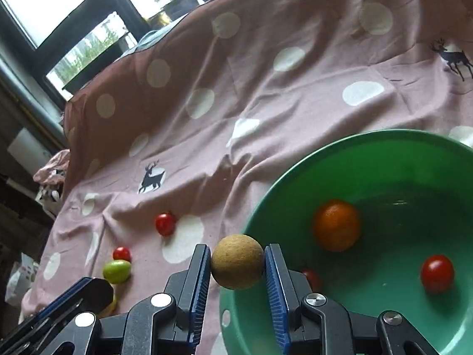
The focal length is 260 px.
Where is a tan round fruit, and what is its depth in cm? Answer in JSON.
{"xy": [237, 259], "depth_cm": 11.0}
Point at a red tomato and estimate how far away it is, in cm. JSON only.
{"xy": [438, 273], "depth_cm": 13.6}
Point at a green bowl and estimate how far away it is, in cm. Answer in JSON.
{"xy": [426, 195], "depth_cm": 18.2}
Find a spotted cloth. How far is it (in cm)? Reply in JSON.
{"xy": [363, 36], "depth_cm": 37.2}
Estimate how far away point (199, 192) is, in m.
0.335
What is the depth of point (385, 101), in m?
0.289
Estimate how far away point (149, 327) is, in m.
0.064
